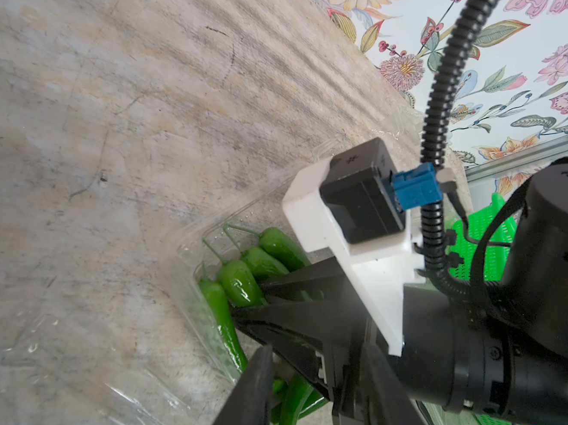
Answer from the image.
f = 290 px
**How far must the arm move sideways so the gripper is aligned with the slim green pepper at pixel (212, 290)? [centimeters]**
Left: 6.6 centimeters.

**Estimate how much forward motion is left before the fingertips draw level with the slim green pepper at pixel (212, 290). [centimeters]**
7.5 centimeters.

